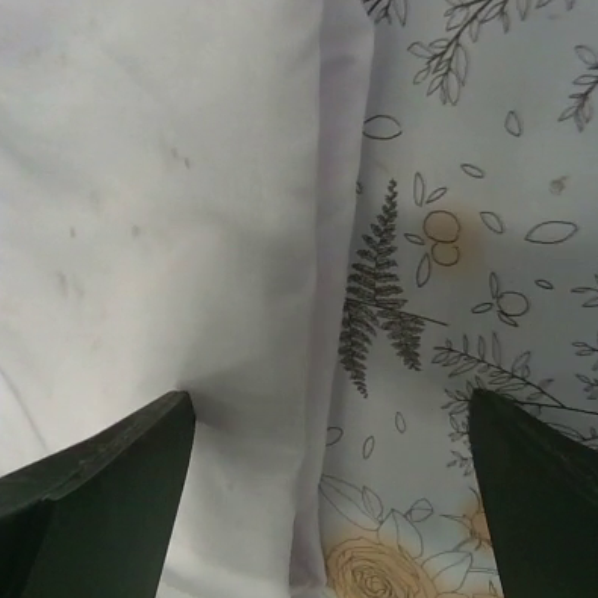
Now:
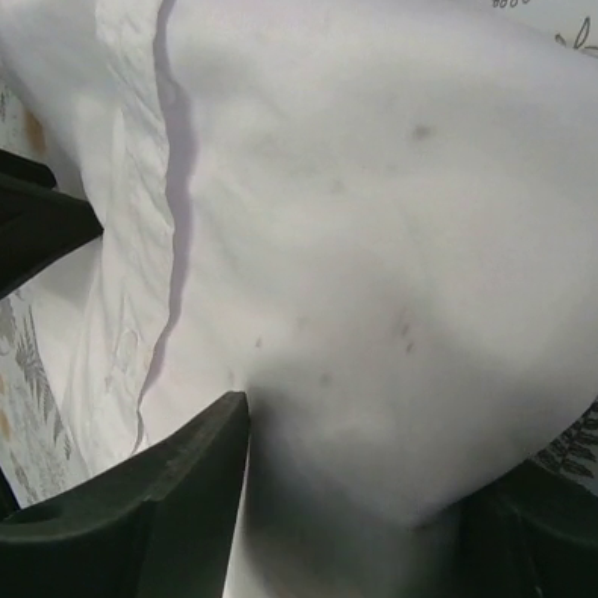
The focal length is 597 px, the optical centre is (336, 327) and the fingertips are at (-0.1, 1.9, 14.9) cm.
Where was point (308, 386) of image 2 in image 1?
[125, 244]
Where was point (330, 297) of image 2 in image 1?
[108, 161]
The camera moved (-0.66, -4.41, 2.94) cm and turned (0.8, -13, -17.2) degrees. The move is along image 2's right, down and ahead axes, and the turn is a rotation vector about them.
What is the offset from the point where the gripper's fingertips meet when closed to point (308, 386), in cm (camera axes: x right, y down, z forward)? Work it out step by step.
Same point in image 1: (125, 244)
Lens distortion: small
Without the rotation = (125, 244) rotated by (-0.8, 13, 17.2) degrees = (297, 220)
Shift in y = 220 - 386 = -166 px
Pixels from centre = 220 - 327 = -107 px
Depth = (focal length * move down - pixels from centre * move ahead) / shift = (597 * (-4.41) - (-107) * 2.94) / (-166) = (-2632.77 - (-314.58)) / (-166) = -2318.19 / (-166) = 14.0 cm
Right of the camera = (x - centre x) * depth / focal length = (308 - 336) * 14.0 / 597 = -0.7 cm
Down from the camera = (y - centre y) * depth / focal length = (386 - 327) * 14.0 / 597 = 1.4 cm
Offset = (right, down, depth) - fingertips = (-0.7, 1.4, 14.0) - (-0.1, 1.9, 14.9) = (-0.6, -0.5, -0.9) cm
Between the fingers? maybe
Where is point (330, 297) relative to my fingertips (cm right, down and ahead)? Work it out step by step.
Same point in image 1: (108, 161)
Lens distortion: small
Without the rotation = (108, 161) rotated by (-0.8, 13, 17.2) degrees = (306, 140)
Shift in y = 140 - 297 = -157 px
Pixels from centre = 140 - 327 = -187 px
Depth = (focal length * move down - pixels from centre * move ahead) / shift = (597 * (-4.41) - (-187) * 2.94) / (-157) = (-2632.77 - (-549.78)) / (-157) = -2082.99 / (-157) = 13.3 cm
Right of the camera = (x - centre x) * depth / focal length = (330 - 336) * 13.3 / 597 = -0.1 cm
Down from the camera = (y - centre y) * depth / focal length = (297 - 327) * 13.3 / 597 = -0.7 cm
Offset = (right, down, depth) - fingertips = (-0.1, -0.7, 13.3) - (-0.1, 1.9, 14.9) = (0.0, -2.6, -1.6) cm
Between the fingers? no
